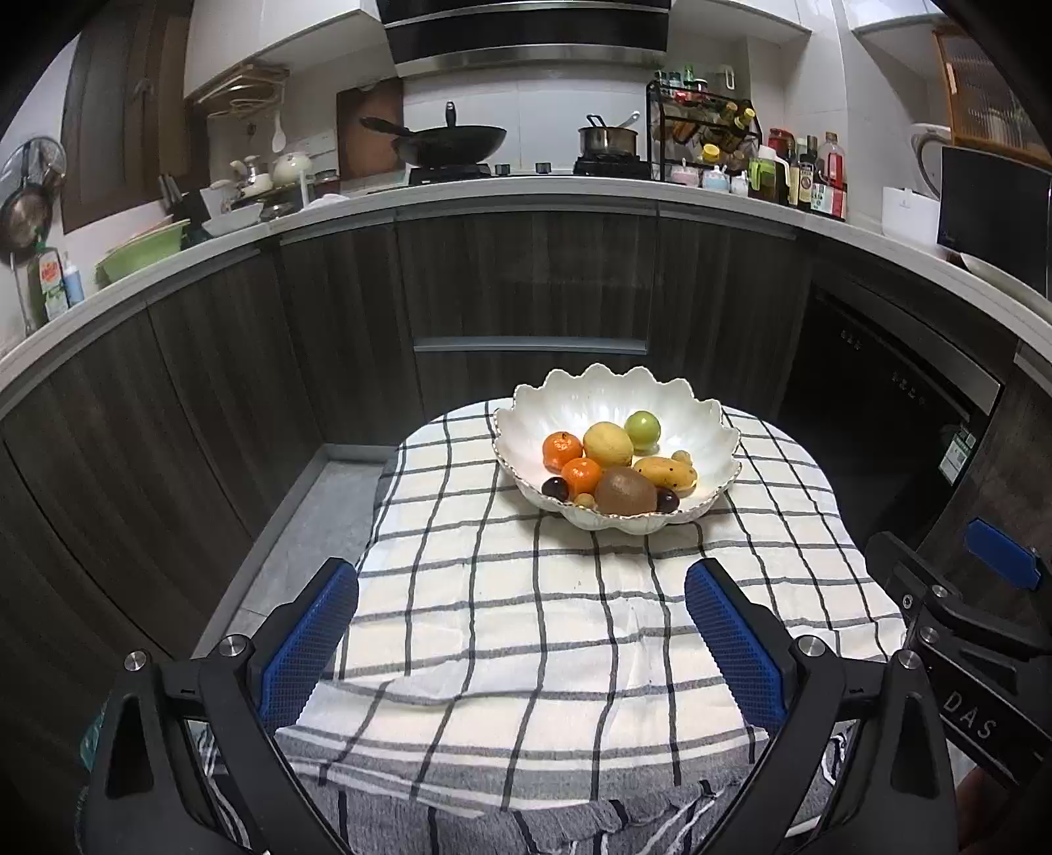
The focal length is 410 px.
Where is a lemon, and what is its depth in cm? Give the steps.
Pixel: (609, 444)
Edges: (583, 446), (632, 443)
Size in pixels = sqrt((632 - 583)**2 + (446 - 443)**2) = 49 px
Actual size ~ 5.7 cm
Depth = focal length * actual size / size in pixels = 410 * 5.7 / 49 = 47.7 cm
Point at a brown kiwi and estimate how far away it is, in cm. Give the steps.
Pixel: (625, 492)
Edges: (595, 491), (657, 491)
Size in pixels = 657 - 595 = 62 px
Actual size ~ 6.3 cm
Depth = focal length * actual size / size in pixels = 410 * 6.3 / 62 = 41.7 cm
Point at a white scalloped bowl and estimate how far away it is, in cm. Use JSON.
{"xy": [714, 435], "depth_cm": 46.3}
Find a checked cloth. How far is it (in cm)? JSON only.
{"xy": [526, 592], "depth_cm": 35.7}
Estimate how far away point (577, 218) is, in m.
0.78
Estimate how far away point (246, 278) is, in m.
0.79
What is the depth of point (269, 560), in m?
0.96
